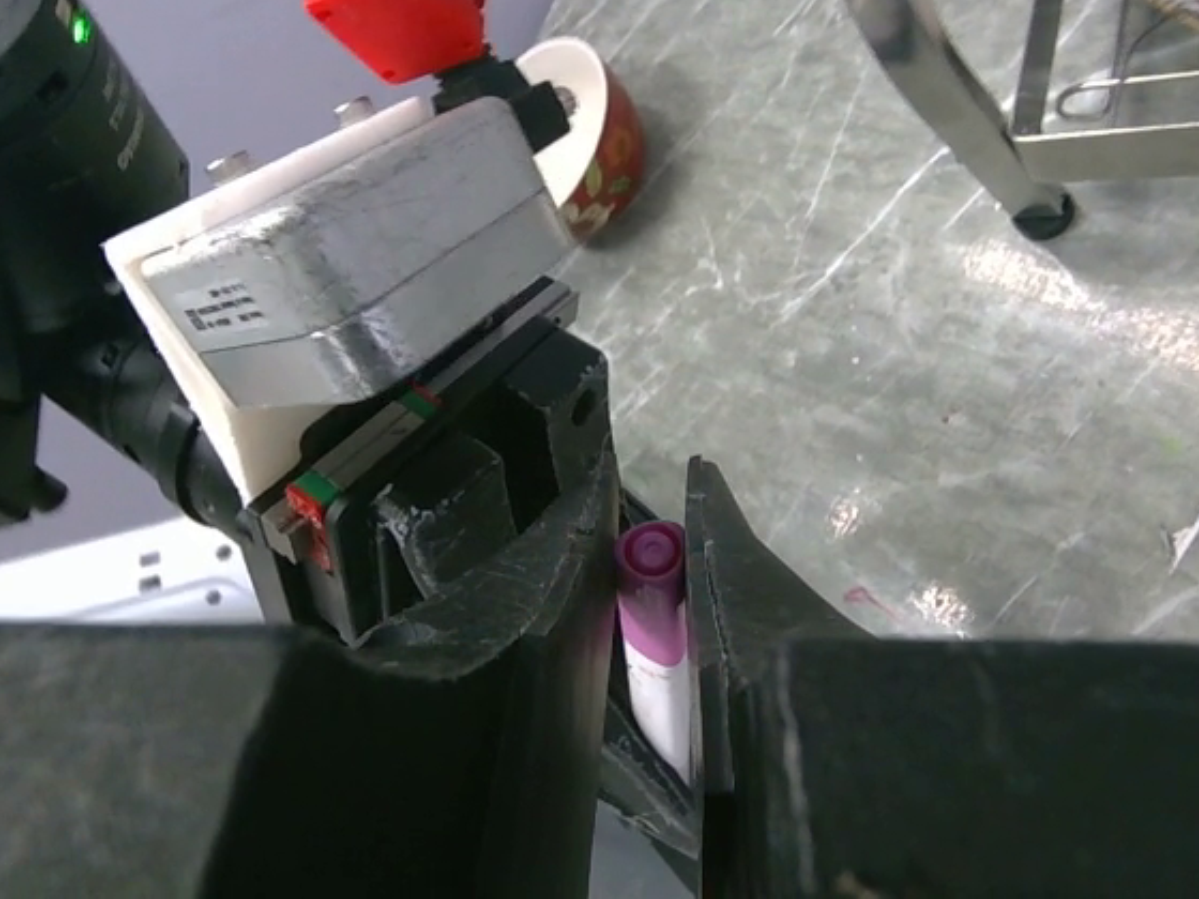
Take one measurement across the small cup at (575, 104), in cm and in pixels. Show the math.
Physical size ~ 10.7 cm
Edges: (554, 38), (613, 217)
Apparent size = sqrt((613 - 554)**2 + (217 - 38)**2) = 188 px
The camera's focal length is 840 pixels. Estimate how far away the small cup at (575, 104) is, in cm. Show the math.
Distance = focal length * physical size / apparent size = 840 * 10.7 / 188 = 47.8 cm
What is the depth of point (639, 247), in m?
0.487
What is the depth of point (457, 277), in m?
0.106
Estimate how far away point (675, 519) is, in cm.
42.9
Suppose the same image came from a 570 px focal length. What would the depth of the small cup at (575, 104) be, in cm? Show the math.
Distance = focal length * physical size / apparent size = 570 * 10.7 / 188 = 32.4 cm
